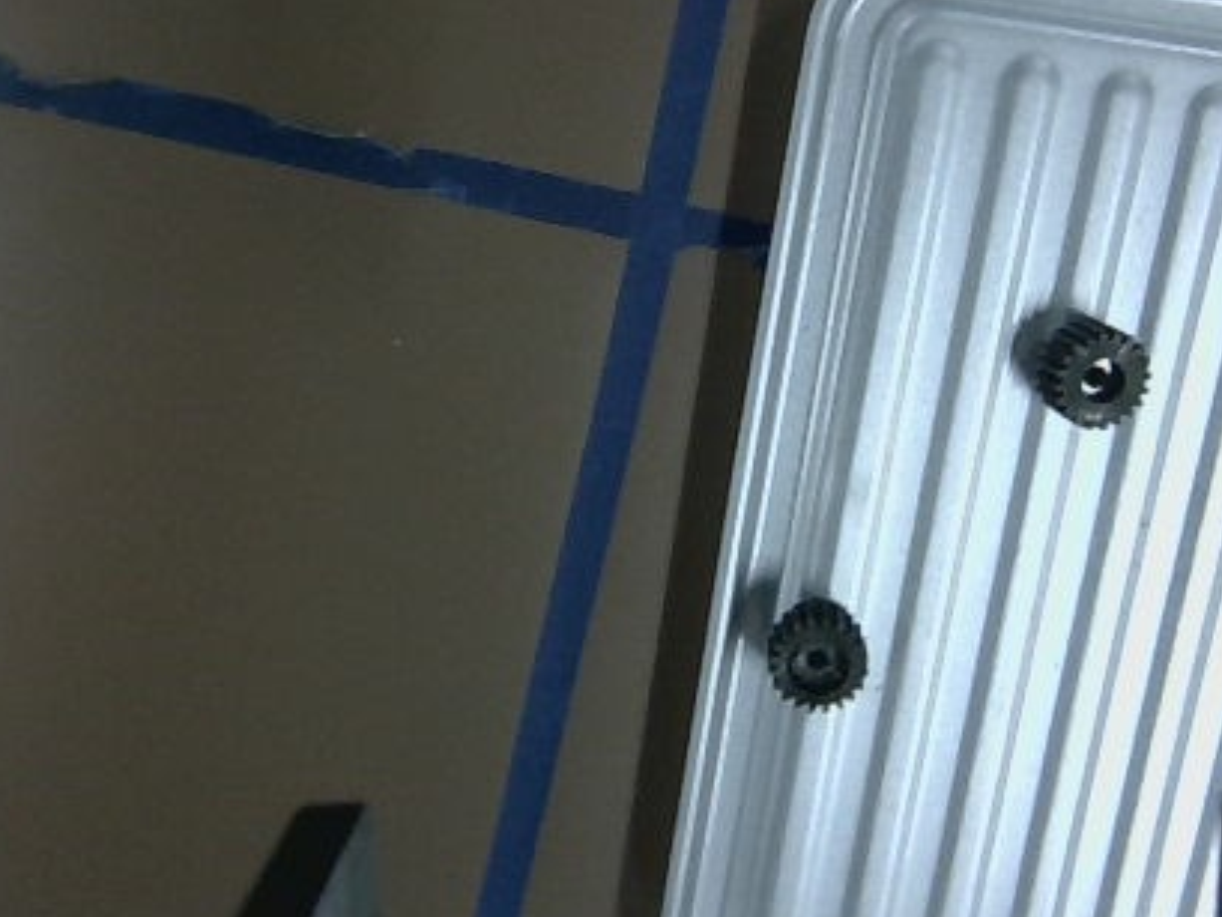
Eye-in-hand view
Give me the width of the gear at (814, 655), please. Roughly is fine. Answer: About 2 cm.
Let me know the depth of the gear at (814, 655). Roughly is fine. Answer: About 30 cm.
